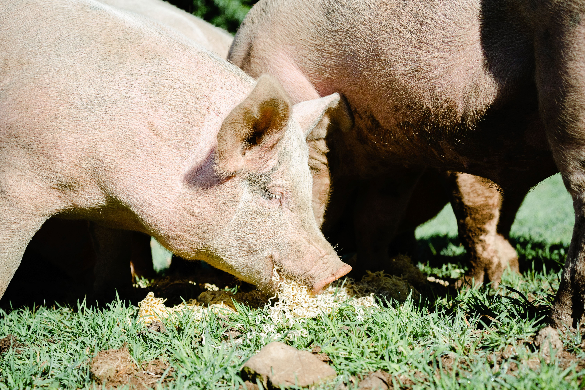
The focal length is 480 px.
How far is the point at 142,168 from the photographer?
270 cm

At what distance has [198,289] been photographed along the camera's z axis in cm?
376

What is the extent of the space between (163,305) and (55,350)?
0.69m

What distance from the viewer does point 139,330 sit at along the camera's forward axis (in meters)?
2.79

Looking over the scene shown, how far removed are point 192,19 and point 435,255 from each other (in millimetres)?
3588

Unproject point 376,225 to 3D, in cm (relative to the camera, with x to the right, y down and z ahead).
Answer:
(72, 26, 412)

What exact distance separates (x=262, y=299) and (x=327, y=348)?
3.48 ft

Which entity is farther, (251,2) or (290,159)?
(251,2)

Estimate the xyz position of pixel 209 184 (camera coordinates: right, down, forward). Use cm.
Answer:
(-47, -6, 275)

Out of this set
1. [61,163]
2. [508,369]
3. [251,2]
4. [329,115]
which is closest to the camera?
[508,369]

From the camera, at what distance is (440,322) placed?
8.54ft

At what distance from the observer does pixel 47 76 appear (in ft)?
9.00

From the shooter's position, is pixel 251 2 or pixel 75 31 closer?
pixel 75 31

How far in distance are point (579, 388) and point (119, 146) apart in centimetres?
244

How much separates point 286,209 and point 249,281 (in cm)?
53

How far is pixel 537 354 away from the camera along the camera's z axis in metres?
2.16

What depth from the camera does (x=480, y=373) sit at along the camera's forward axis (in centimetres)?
205

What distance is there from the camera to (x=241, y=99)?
2.94m

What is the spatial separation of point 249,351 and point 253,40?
2189 mm

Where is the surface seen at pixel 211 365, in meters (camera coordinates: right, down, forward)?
(-0.38, 0.81, 2.29)

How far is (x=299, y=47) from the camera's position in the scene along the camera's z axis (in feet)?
11.0

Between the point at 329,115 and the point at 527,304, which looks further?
the point at 329,115

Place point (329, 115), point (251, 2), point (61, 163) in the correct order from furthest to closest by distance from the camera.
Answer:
point (251, 2), point (329, 115), point (61, 163)
